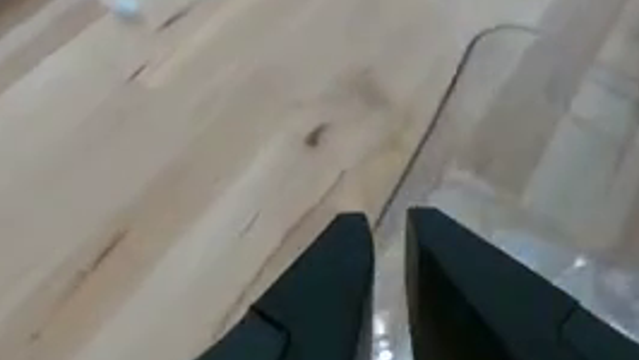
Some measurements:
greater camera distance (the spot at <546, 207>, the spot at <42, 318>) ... the spot at <546, 207>
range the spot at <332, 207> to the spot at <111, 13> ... 18.1 cm
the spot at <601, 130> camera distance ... 49.0 cm
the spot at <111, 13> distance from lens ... 46.1 cm
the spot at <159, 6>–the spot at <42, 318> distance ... 20.8 cm
